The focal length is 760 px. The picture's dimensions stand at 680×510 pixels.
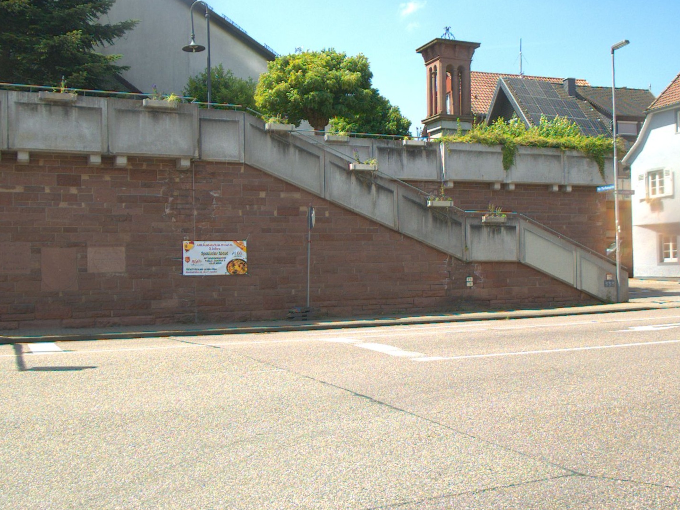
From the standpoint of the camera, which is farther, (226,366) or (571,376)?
(226,366)

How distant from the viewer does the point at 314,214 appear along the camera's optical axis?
2052 cm

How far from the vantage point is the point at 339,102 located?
2750cm

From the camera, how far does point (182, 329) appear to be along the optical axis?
18081mm

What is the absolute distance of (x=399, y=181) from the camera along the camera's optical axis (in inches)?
1000

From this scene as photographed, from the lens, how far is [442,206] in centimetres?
2264

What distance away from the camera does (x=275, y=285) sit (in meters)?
20.7

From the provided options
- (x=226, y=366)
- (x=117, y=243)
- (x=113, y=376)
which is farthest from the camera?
(x=117, y=243)

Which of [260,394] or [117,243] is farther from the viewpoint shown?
[117,243]

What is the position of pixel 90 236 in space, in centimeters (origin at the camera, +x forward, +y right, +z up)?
(1889, -614, 43)

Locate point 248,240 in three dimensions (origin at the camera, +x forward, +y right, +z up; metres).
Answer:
(20.54, -2.45, 0.38)

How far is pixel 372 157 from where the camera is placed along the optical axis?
81.6ft

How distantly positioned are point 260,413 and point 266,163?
544 inches

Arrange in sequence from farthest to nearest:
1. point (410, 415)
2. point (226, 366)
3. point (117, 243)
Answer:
point (117, 243)
point (226, 366)
point (410, 415)

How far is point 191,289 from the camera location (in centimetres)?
1988

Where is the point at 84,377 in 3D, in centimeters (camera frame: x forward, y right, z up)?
(988, -329, -150)

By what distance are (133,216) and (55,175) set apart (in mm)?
2047

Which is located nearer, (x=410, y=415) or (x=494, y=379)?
(x=410, y=415)

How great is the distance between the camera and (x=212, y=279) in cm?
2005

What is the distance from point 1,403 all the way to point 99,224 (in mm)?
11323

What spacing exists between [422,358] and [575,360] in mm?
2153

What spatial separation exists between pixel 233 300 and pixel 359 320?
340 cm

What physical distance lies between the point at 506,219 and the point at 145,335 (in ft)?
38.5
